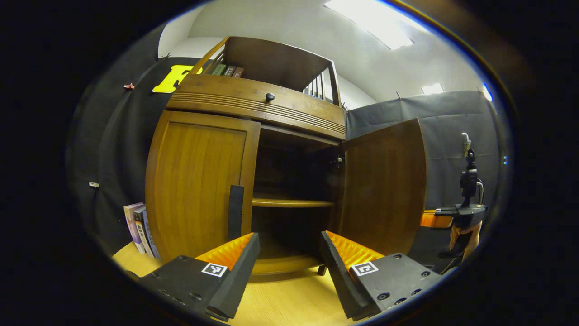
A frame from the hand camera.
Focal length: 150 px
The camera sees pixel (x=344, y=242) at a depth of 4.3 in.
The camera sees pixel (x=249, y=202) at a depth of 13.2 in.
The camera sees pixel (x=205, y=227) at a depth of 11.2 in.
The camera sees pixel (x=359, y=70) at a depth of 58.4 in.
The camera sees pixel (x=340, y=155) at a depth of 19.0 in.
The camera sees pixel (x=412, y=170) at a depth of 10.5 in.
